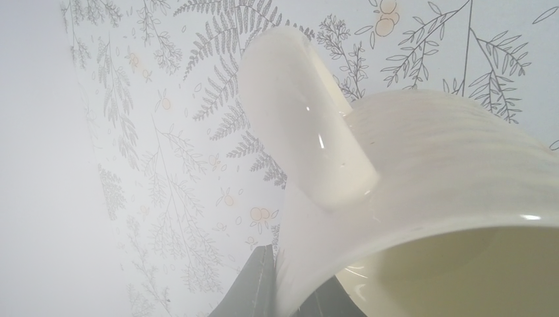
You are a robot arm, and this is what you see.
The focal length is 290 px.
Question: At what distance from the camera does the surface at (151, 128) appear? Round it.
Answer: 0.23 m.

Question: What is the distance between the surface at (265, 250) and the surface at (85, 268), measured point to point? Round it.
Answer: 0.27 m.

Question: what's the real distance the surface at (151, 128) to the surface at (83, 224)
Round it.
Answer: 0.12 m.

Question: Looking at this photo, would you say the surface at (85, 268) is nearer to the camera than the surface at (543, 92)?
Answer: No.

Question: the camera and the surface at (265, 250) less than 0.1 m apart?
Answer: Yes.

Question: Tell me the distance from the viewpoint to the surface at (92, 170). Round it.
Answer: 0.27 m.

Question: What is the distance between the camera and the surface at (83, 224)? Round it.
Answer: 0.26 m.

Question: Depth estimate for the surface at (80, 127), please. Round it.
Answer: 0.25 m.

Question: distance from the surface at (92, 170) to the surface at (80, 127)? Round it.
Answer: 0.04 m.

